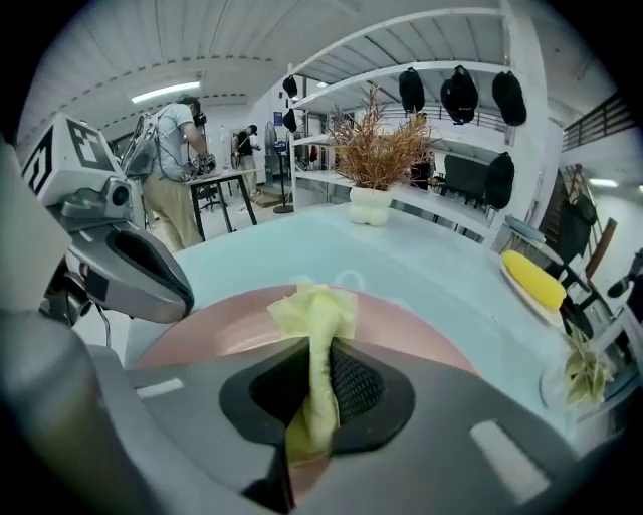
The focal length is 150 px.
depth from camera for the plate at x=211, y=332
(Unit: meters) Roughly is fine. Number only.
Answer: 0.10
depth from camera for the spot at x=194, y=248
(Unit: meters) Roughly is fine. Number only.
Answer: 0.25
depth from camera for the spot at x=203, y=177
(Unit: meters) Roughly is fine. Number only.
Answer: 0.97
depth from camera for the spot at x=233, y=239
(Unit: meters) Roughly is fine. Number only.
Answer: 0.28
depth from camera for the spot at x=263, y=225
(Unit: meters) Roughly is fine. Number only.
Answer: 0.33
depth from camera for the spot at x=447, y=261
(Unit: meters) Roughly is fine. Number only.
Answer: 0.22
